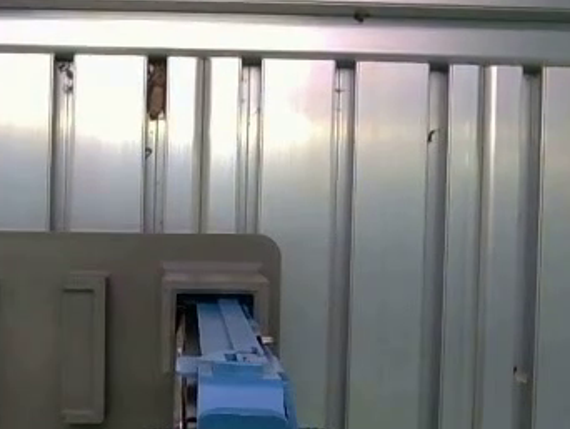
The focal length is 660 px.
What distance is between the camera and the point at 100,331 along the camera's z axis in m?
0.26

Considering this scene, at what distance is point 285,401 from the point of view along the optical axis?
135mm

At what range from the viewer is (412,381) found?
29.2cm

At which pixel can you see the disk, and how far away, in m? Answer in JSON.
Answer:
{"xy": [232, 369], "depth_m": 0.147}

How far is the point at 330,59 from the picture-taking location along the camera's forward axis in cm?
28.5

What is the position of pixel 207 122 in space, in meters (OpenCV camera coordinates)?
(-0.033, -0.039, 0.279)

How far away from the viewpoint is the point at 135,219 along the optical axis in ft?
0.90

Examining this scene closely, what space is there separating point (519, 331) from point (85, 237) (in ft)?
0.62

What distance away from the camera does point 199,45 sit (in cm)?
27.7

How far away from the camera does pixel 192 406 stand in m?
0.14

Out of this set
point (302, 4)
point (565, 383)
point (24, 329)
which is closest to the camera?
point (24, 329)

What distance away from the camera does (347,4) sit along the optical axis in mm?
283

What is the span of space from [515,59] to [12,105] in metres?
0.21

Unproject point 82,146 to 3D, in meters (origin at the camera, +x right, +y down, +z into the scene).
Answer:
(-0.085, -0.029, 0.271)

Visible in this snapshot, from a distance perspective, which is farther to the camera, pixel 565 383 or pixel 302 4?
pixel 565 383

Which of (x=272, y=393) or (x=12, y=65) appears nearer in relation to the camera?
(x=272, y=393)

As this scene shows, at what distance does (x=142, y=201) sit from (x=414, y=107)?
4.80 inches

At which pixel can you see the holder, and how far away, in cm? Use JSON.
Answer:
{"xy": [25, 328], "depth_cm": 25.9}

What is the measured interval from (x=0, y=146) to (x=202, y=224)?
0.09 metres
